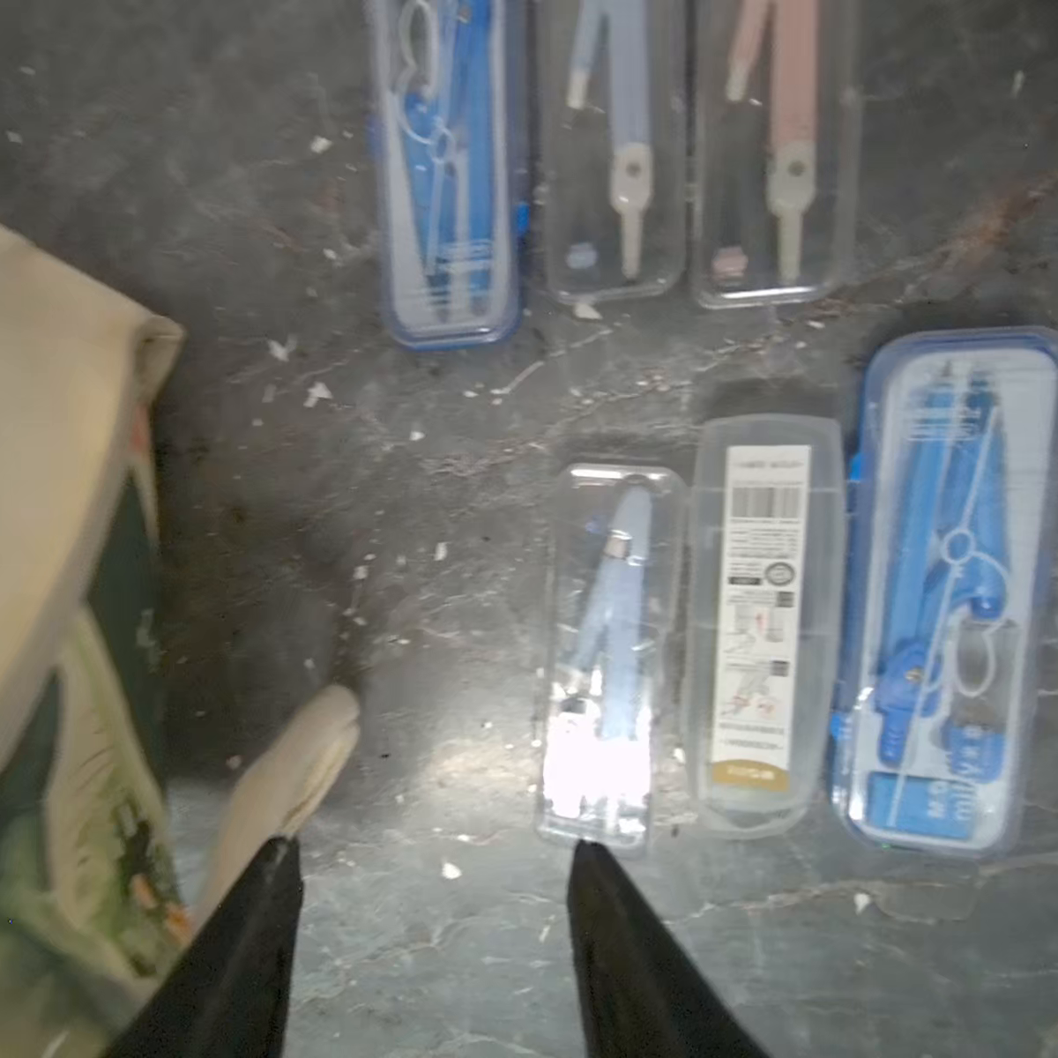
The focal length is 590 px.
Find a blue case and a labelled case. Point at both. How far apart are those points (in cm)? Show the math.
Blue case: at (954, 587), depth: about 18.8 cm
Labelled case: at (766, 622), depth: about 20.9 cm
Difference in the image plane: about 5.1 cm
Depth difference = 20.9 - 18.8 = 2.1 cm
Distance = sqrt(difference in the image plane^2 + depth difference^2) = sqrt(5.1^2 + 2.1^2) = 5.5 cm
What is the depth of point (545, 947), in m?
0.254
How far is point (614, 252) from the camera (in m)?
0.209
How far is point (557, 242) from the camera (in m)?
0.213
